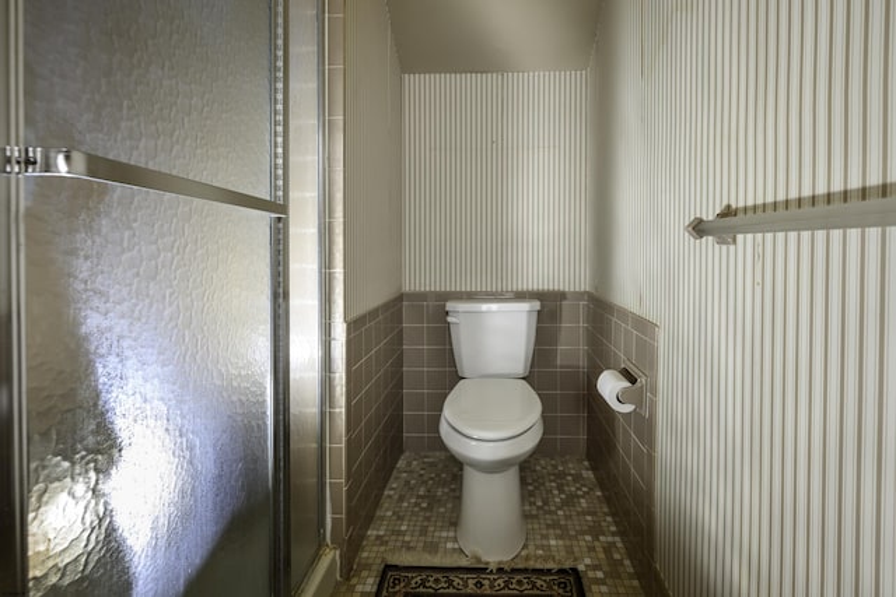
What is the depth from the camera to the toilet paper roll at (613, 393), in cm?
188.4
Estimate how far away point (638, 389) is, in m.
1.84
